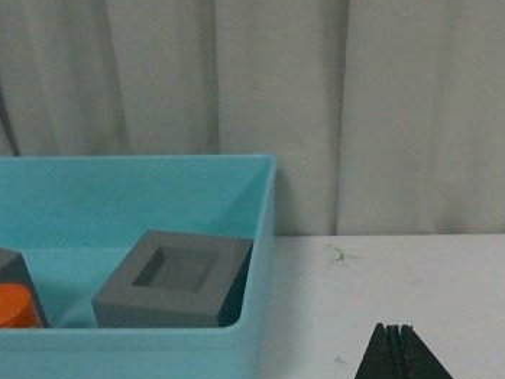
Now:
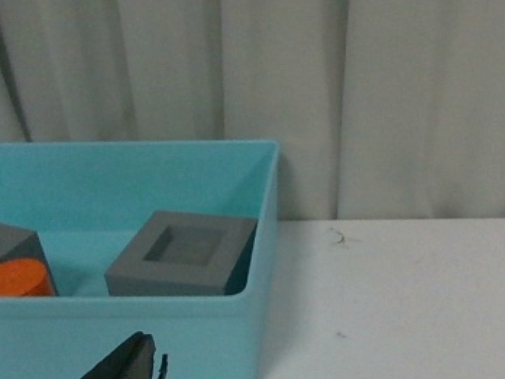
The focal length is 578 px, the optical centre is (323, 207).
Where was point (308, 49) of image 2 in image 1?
[306, 61]
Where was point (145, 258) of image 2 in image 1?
[134, 283]
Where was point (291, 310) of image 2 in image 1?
[288, 333]
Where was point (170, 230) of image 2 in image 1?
[161, 252]
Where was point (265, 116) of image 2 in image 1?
[261, 129]
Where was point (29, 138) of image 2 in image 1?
[16, 150]
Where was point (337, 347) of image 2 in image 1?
[337, 374]
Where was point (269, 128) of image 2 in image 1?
[266, 141]
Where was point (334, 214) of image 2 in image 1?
[333, 230]
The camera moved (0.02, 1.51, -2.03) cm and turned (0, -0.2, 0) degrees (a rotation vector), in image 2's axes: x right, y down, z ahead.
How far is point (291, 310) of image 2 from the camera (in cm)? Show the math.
In image 1: (288, 333)
Lens distortion: small
Without the rotation = (288, 333) rotated by (0, 0.2, 0) degrees = (290, 333)
Parallax in y = 333 - 310 = 23 px
Pixels from centre = 333 - 207 = 126 px
Depth = (focal length * move down - pixels from centre * move ahead) / parallax = (578 * 1.51 - 126 * (-2.03)) / 23 = (872.78 - (-255.78)) / 23 = 1128.56 / 23 = 49.1 cm
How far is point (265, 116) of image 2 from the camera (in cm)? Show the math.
In image 1: (261, 129)
Lens distortion: small
Without the rotation = (261, 129) rotated by (0, 0.2, 0) degrees = (263, 129)
Parallax in y = 129 - 116 = 13 px
Pixels from centre = 129 - 207 = -78 px
Depth = (focal length * move down - pixels from centre * move ahead) / parallax = (578 * 1.51 - (-78) * (-2.03)) / 13 = (872.78 - 158.34) / 13 = 714.44 / 13 = 55.0 cm
